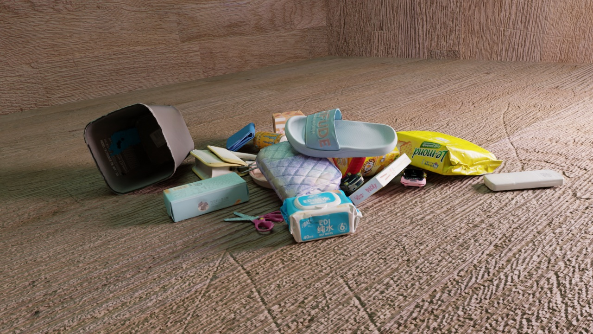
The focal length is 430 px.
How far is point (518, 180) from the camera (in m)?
0.893
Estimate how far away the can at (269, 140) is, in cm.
124.4
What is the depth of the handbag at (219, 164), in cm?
115.7
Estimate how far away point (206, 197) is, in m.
0.912
